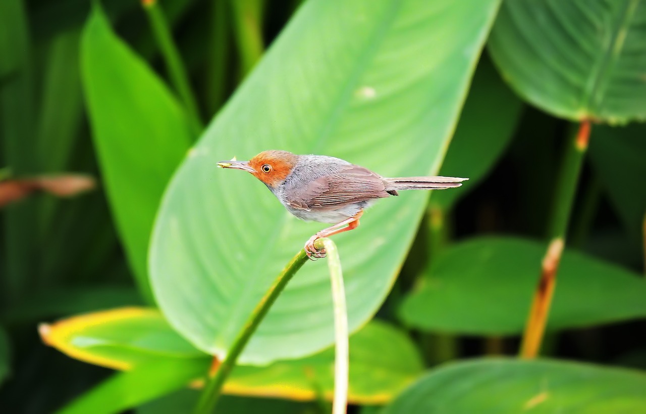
[INFO] the leaf blade at (129, 135)/the bird at (329, 188) closer to camera: bird
[INFO] the large green leaf at (279, 377) span (centimeters): 23.0
[INFO] the leaf blade at (129, 135) - width (centimeters): 5.8
